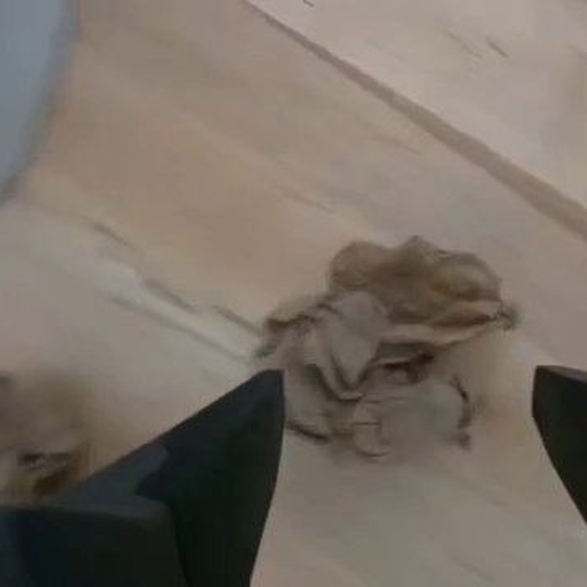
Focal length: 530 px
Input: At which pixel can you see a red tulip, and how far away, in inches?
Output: I'd need a view that shows the red tulip, and this one doesn't.
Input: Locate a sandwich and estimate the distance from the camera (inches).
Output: I can't see the sandwich here.
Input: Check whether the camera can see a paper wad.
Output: yes
